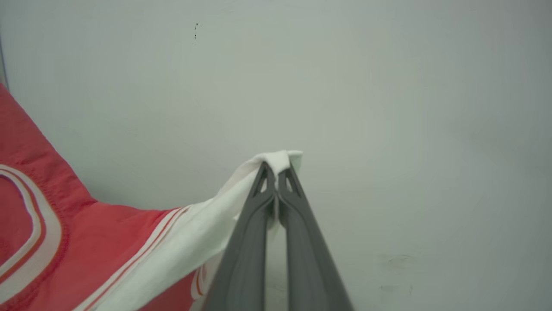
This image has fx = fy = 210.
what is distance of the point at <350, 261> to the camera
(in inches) About 22.7 inches from the camera.
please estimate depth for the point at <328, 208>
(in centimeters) Roughly 54.8 centimeters.
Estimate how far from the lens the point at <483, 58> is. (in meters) Close to 0.311 meters.
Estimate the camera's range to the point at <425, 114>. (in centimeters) It's about 40.8 centimeters away.
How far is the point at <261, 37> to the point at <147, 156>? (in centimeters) I'd say 49.0 centimeters.
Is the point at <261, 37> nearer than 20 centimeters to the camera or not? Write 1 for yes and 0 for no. 0
